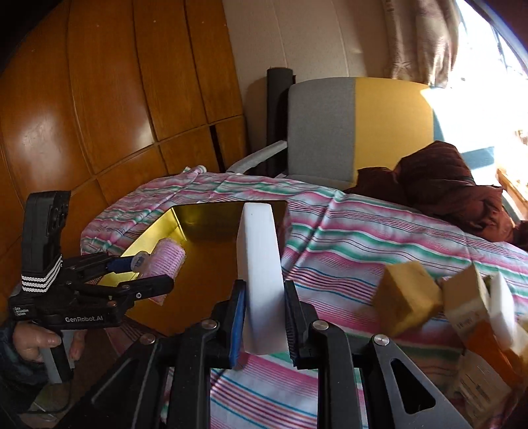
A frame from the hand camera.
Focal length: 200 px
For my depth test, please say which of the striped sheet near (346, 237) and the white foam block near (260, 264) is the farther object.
the striped sheet

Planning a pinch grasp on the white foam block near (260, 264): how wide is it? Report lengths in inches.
0.9 inches

